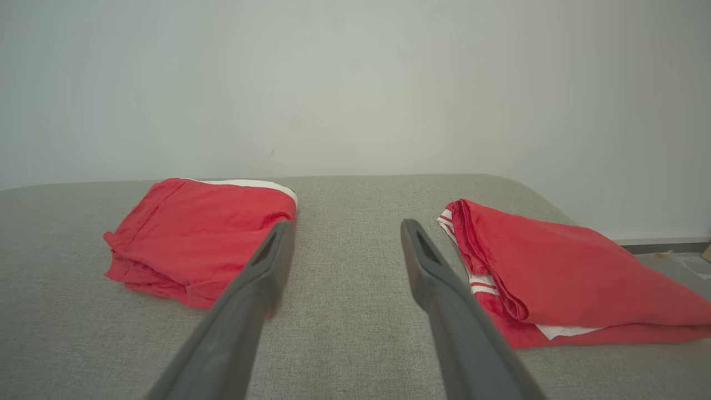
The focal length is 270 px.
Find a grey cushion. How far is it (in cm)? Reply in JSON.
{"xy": [95, 336], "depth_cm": 21.6}
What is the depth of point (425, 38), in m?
0.522
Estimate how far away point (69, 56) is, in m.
0.526
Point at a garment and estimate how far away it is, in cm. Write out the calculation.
Position in the image: (189, 236)
Edges: (137, 290), (244, 180)
Span in pixels = sqrt((244 - 137)^2 + (290 - 180)^2) = 153 px
Actual span ≈ 16.0 cm
Distance = focal length * actual span / span in pixels = 270 * 16.0 / 153 = 28.2 cm
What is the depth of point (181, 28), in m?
0.511
